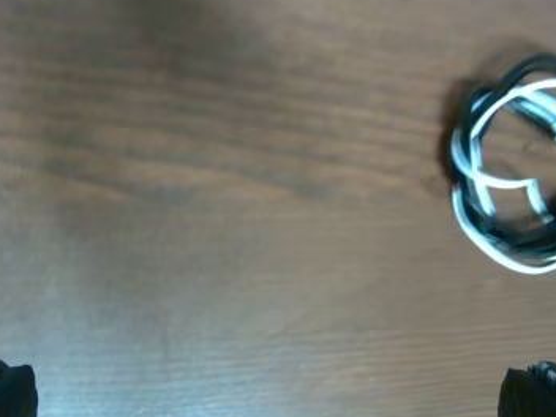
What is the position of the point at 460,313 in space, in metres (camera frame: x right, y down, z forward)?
(0.110, 0.064, 0.311)

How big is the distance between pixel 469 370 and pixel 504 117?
16.2 cm

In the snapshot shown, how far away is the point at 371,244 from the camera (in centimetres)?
29.8

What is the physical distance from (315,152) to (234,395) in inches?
5.48

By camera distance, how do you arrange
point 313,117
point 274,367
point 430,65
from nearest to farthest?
point 274,367
point 313,117
point 430,65

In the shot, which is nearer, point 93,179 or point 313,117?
point 93,179

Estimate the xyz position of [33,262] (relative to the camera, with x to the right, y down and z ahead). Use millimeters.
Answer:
(-118, 26, 245)

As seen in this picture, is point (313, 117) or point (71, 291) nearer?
point (71, 291)

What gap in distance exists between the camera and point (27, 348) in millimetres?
241

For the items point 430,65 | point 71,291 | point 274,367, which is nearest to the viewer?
point 71,291

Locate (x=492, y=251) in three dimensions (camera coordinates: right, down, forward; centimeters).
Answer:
(13.2, 2.7, 31.9)

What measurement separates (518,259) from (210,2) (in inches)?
9.59

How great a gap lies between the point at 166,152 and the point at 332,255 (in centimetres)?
10.7

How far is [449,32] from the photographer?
32.8 centimetres

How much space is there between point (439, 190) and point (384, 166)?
0.039 m

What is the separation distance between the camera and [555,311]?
0.332 m

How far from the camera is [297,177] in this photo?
28.9 centimetres

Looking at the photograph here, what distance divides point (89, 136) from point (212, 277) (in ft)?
0.313

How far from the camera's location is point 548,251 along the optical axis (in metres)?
0.317

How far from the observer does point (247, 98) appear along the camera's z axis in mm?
285

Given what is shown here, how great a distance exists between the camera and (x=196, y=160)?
27.3 centimetres

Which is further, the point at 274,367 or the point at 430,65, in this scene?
the point at 430,65

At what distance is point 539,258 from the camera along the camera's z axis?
327mm
